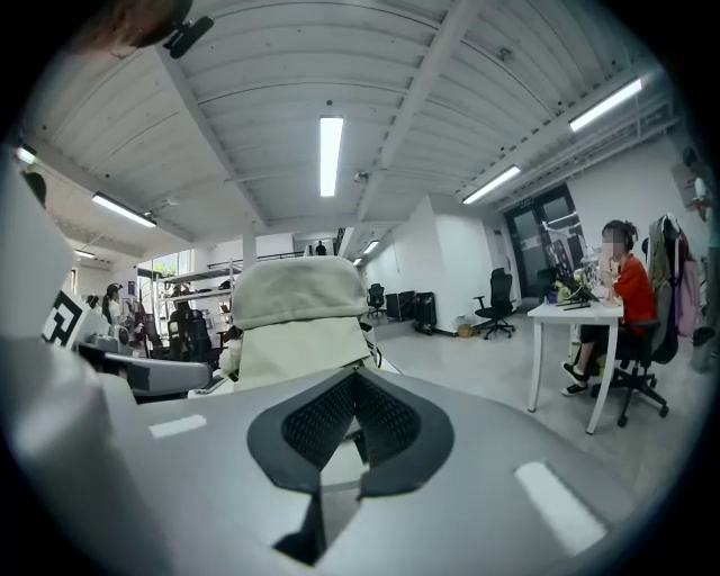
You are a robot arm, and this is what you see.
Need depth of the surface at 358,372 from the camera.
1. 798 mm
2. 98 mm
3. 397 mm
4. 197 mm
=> 2.
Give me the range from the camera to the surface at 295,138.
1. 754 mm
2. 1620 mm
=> 2.
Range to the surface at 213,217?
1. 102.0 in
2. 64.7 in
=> 1.
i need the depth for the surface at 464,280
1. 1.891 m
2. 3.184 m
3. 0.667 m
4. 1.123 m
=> 2.
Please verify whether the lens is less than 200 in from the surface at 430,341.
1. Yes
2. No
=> 1.
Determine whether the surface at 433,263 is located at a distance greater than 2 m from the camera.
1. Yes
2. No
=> 1.
